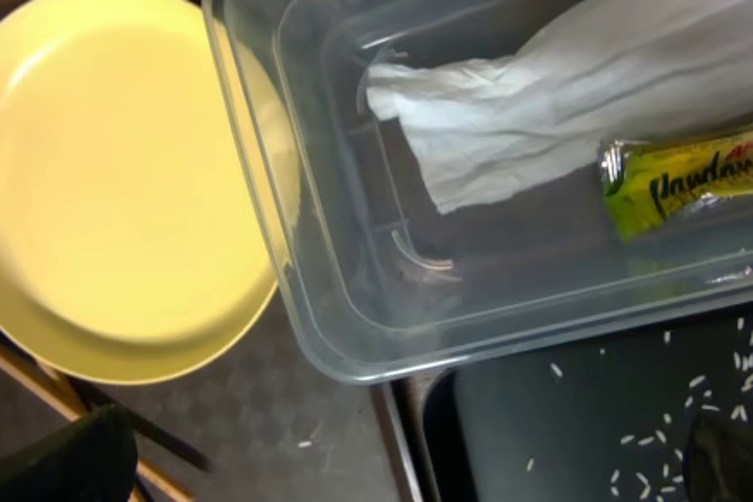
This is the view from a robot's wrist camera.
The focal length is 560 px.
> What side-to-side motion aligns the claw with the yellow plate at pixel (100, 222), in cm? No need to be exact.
left by 15 cm
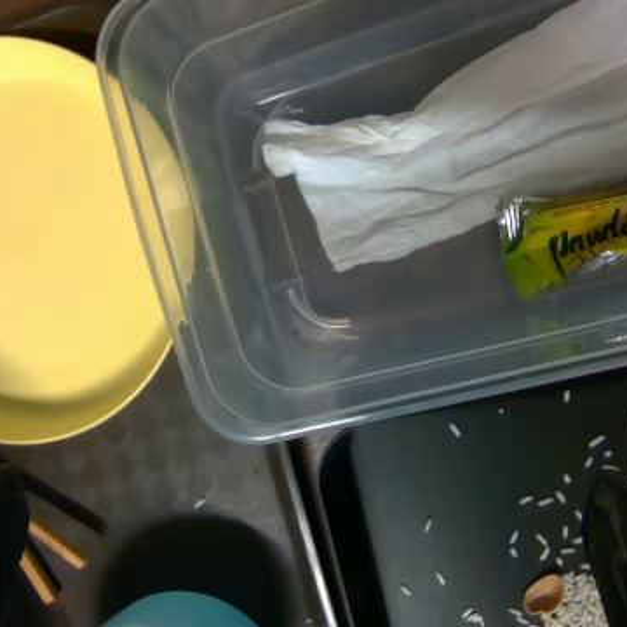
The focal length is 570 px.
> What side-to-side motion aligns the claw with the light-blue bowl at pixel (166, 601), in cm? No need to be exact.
left by 6 cm
